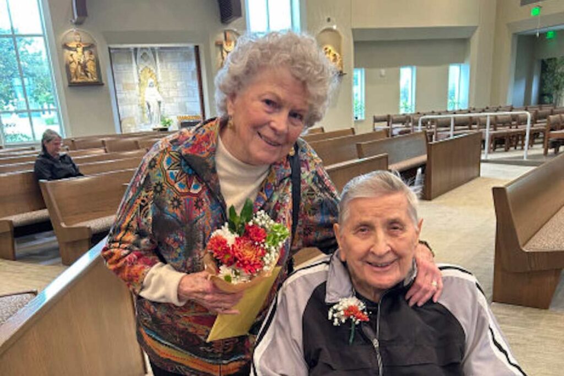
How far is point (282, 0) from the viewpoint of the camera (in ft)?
39.1

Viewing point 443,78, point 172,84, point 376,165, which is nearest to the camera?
point 376,165

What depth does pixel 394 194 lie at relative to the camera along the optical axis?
1133mm

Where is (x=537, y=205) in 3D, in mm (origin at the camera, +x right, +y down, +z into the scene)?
(1786, 123, 2688)

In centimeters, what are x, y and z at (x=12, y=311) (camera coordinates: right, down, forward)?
(-116, 53, 165)

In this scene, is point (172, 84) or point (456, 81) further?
point (456, 81)

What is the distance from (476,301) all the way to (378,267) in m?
0.29

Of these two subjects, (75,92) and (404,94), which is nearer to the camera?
(75,92)

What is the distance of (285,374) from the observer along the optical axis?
3.67ft

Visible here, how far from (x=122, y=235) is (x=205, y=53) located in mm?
10903

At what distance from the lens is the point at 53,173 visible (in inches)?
157

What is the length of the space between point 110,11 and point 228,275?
11.2 m

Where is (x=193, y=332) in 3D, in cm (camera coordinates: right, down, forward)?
(-26, 42, 111)

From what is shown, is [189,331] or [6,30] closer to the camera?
[189,331]

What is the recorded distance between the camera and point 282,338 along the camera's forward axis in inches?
45.3

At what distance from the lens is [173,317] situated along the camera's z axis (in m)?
1.11

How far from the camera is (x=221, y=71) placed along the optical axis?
1.07 meters

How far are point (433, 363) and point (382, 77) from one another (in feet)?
47.1

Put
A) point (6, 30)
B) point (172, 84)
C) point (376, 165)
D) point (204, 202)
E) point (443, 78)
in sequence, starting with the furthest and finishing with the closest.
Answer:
point (443, 78) > point (172, 84) > point (6, 30) > point (376, 165) > point (204, 202)

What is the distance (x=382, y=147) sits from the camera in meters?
4.88

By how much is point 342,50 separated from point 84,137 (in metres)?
7.92

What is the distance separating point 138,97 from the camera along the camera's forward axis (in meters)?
12.5

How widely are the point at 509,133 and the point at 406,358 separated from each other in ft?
28.7
